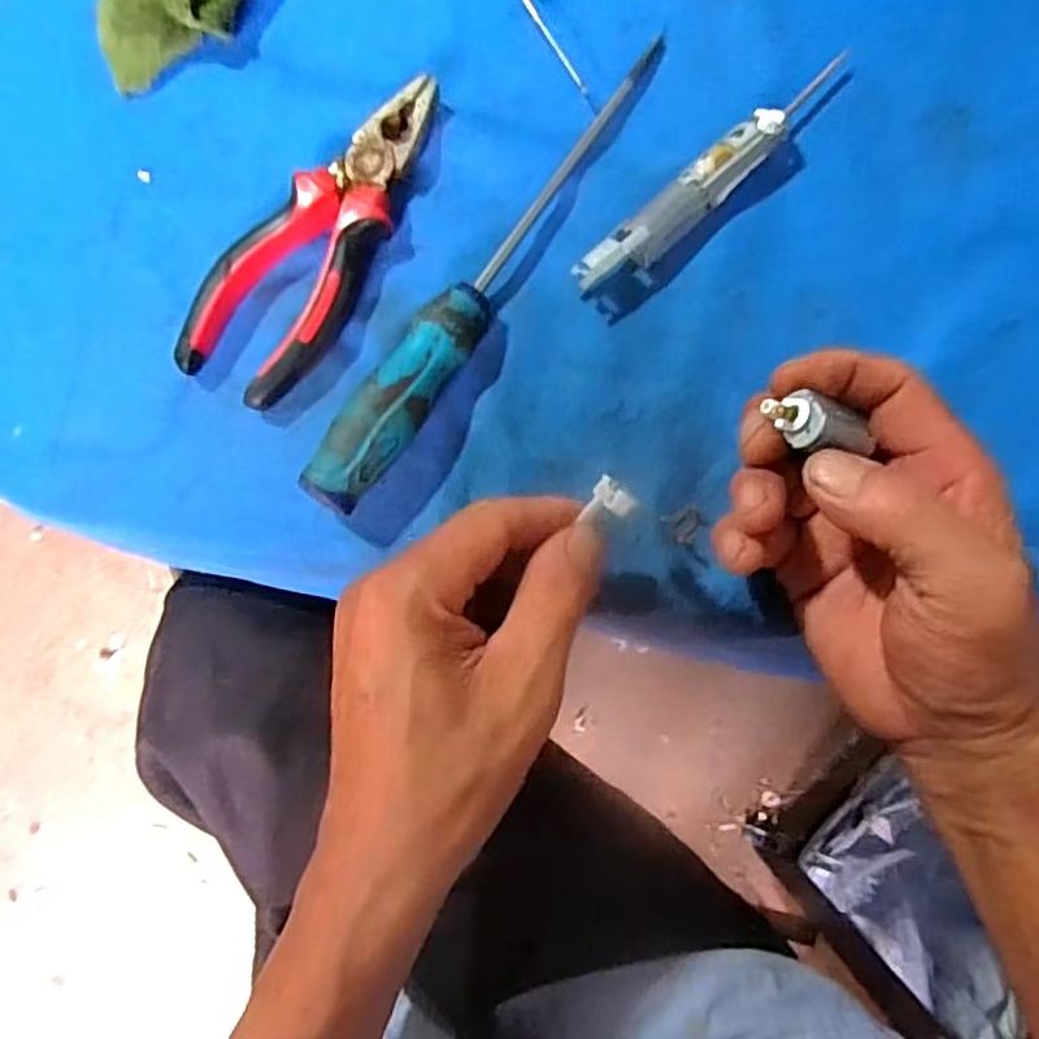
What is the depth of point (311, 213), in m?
0.33
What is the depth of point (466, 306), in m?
0.31
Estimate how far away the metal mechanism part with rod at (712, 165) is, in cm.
33.1
